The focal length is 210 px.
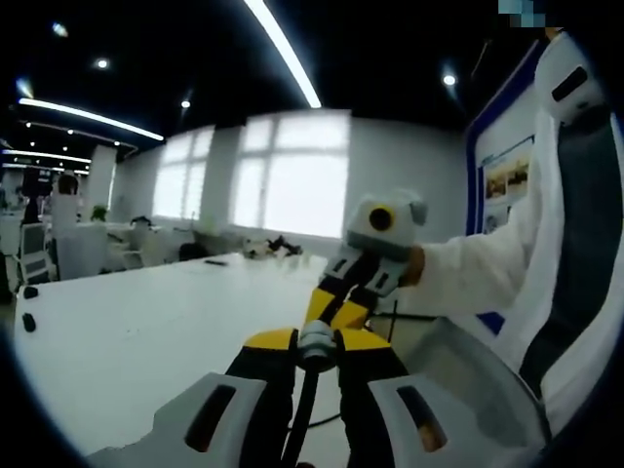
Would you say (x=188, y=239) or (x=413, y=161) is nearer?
(x=188, y=239)

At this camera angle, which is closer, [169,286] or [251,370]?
[251,370]

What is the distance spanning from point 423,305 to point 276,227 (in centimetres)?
250.9

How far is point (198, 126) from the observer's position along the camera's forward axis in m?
2.93

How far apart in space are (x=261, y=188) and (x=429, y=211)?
218.7 centimetres

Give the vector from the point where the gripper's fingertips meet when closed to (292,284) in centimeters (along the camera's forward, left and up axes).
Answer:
(100.5, 13.0, -21.1)

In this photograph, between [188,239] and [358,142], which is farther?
[358,142]

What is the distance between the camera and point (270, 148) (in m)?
2.65

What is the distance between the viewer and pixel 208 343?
45.2cm

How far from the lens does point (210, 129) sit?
2878 mm

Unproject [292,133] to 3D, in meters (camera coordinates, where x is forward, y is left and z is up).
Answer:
(2.573, 0.299, 1.403)

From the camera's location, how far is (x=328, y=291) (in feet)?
0.61

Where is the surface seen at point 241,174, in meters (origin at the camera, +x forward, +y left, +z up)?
(2.767, 1.063, 0.892)

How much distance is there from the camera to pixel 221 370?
36.5cm

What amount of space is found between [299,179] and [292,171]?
157mm

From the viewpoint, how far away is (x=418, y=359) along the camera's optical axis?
261mm

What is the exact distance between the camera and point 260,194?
270.8 centimetres

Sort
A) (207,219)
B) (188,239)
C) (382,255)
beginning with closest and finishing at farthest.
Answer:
(382,255)
(188,239)
(207,219)

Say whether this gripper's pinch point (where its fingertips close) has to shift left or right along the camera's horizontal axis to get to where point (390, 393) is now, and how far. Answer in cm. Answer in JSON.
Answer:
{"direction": "right", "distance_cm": 2.0}

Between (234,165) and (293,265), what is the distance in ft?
6.67

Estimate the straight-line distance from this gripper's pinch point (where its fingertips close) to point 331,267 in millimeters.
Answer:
104

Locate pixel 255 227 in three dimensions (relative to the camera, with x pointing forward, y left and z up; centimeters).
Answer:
(274.4, 80.4, 10.9)

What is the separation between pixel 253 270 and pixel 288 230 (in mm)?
1392

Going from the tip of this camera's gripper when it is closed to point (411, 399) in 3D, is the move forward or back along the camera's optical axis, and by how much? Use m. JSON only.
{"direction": "back", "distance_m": 0.072}

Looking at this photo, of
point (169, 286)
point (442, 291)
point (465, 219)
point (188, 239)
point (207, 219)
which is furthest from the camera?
point (207, 219)

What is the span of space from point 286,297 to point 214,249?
1.92 meters

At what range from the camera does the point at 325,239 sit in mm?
2549
